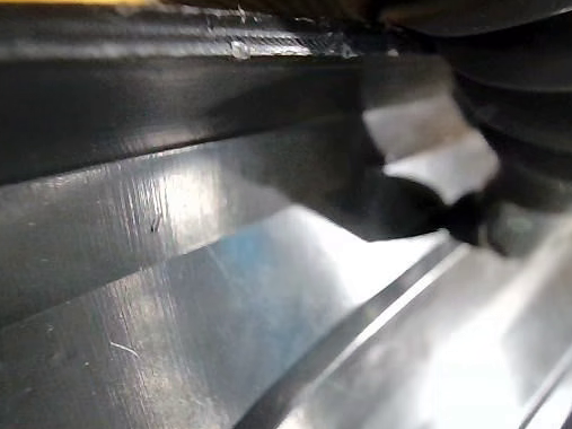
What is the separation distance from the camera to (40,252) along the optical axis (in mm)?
50

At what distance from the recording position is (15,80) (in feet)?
0.12

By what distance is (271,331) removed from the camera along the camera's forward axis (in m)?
0.08

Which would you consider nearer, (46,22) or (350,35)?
(46,22)

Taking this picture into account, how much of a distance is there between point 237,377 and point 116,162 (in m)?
0.06

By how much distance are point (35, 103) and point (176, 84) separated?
1.5cm

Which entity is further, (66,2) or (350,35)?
(350,35)

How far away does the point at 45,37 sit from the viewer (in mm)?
35

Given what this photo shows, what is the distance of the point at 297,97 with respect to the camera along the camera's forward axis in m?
0.06

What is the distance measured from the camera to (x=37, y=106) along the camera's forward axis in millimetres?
40

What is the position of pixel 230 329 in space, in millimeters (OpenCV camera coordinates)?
(-12, 25, 75)

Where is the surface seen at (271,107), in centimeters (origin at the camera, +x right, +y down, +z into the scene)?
(-0.2, -1.9, 6.1)

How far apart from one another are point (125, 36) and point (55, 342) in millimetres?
46

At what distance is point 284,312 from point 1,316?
0.05m

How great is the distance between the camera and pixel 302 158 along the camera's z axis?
0.08 meters

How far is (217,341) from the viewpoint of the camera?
0.07m

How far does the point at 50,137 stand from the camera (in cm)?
4.5

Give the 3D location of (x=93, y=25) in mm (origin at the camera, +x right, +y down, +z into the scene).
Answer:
(-19, -19, 36)
